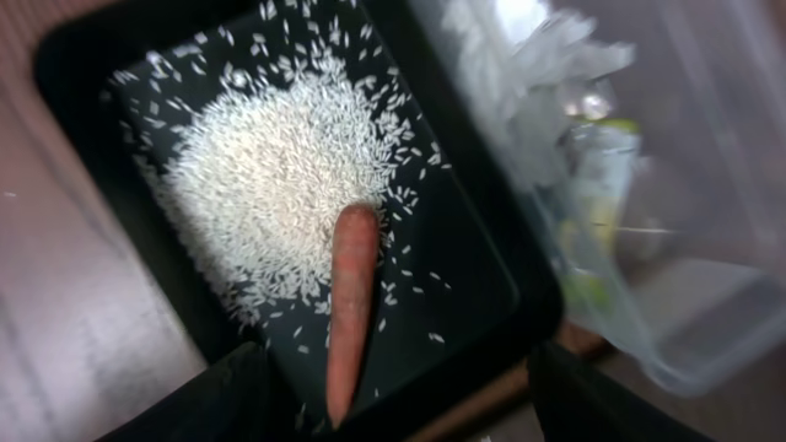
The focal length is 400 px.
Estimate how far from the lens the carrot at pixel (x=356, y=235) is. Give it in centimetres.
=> Maybe 22.3cm.
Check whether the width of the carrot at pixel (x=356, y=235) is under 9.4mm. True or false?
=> false
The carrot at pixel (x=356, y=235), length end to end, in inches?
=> It's about 4.9in long.
